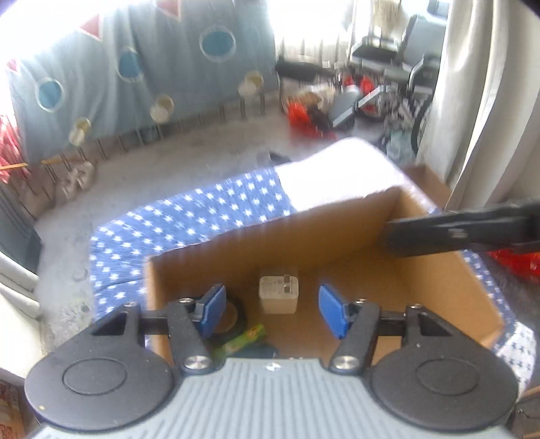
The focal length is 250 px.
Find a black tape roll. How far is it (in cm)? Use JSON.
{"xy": [233, 316], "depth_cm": 29.3}
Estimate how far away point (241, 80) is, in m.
1.450
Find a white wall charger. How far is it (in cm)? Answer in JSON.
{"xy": [278, 294], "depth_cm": 27.9}
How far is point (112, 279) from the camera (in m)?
0.337
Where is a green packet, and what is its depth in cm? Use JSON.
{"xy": [245, 341], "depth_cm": 27.1}
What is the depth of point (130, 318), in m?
0.078
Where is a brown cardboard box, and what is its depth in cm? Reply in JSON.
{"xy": [338, 230], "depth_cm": 31.1}
